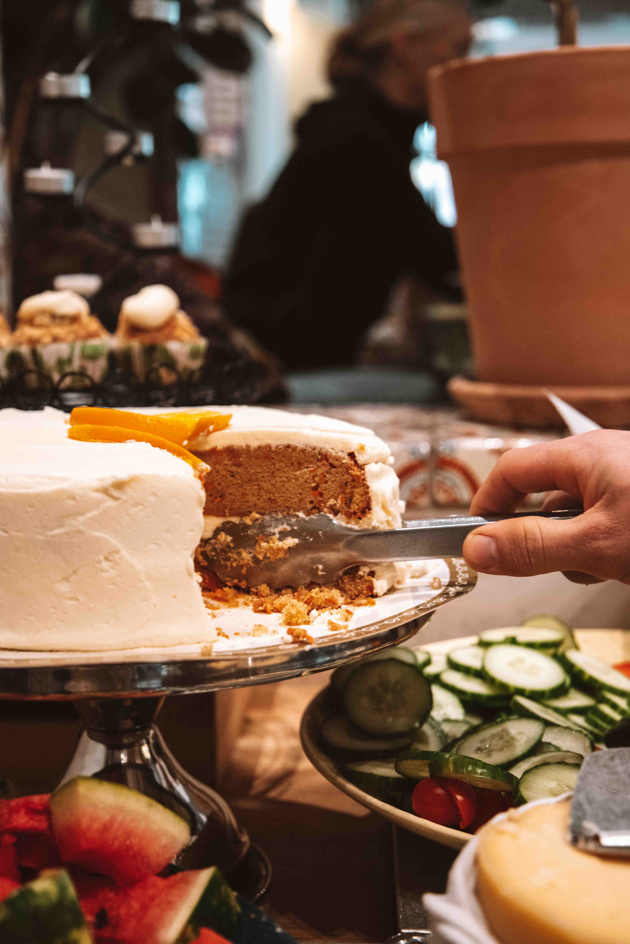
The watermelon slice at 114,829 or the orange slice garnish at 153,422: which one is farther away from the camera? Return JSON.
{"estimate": "orange slice garnish"}

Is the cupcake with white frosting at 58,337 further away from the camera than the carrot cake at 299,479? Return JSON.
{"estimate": true}

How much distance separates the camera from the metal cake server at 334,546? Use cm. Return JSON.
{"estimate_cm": 70.1}

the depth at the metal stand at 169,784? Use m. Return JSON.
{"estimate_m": 0.709}

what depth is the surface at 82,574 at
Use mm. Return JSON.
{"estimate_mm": 628}

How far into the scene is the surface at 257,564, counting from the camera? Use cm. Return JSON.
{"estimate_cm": 72.3}

